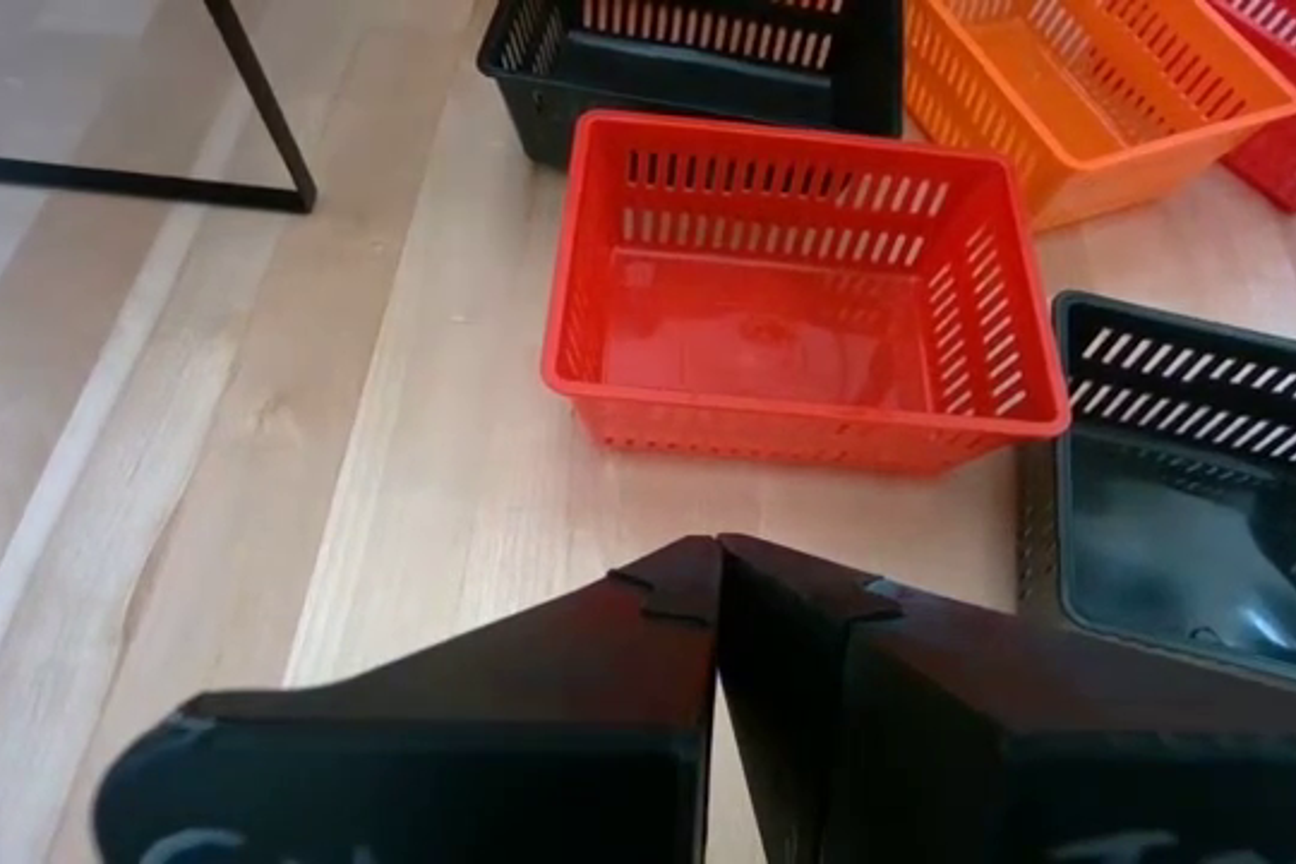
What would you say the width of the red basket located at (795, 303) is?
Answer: 153 mm.
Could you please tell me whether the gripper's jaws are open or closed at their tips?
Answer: Closed, or very nearly so.
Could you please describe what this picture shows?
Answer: A dark gripper points towards several red, black and orange plastic baskets on a pale wooden surface, with a thin black frame at the upper left.
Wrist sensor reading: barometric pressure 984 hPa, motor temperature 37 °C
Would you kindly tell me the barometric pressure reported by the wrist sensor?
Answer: 984 hPa
